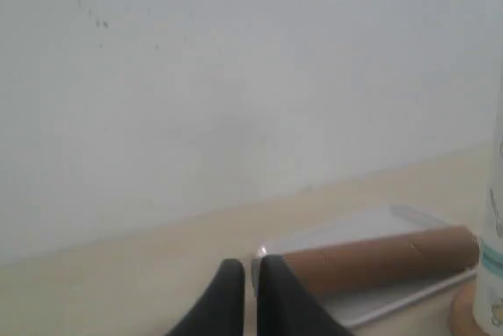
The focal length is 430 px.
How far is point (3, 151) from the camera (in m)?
0.597
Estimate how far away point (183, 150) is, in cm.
68.0
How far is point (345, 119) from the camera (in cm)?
75.8
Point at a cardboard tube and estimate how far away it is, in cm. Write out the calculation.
Position in the image: (445, 251)
Endpoints: (378, 239), (385, 282)
Span in pixels = sqrt((385 - 378)**2 + (282 - 239)**2) = 44 px
Actual span ~ 4.5 cm
Depth = focal length * actual span / span in pixels = 430 * 4.5 / 44 = 44.0 cm
